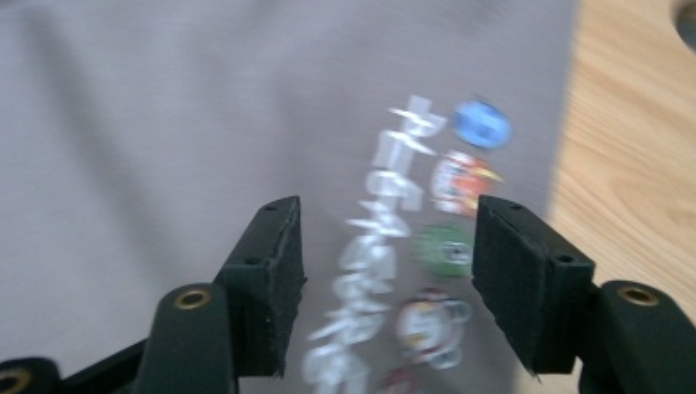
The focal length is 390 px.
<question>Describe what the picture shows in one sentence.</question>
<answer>Two black gripper fingers are held over a grey cloth on a wooden surface, with a row of small colourful items and a line of white shapes between them, all a little blurry.</answer>
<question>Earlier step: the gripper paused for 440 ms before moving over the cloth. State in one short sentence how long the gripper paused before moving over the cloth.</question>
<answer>The gripper paused for 440 ms.</answer>
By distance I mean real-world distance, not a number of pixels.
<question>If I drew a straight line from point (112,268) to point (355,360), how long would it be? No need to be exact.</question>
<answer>I get 3 inches.</answer>
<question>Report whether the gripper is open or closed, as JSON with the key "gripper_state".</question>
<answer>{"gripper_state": "open"}</answer>
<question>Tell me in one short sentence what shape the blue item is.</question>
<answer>The blue item is roundish.</answer>
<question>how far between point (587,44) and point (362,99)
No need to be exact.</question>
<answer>I'd say 4 inches.</answer>
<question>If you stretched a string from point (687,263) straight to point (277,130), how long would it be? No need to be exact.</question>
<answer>Just about 6 inches.</answer>
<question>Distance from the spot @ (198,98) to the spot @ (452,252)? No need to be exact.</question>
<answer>Around 4 inches, point to point.</answer>
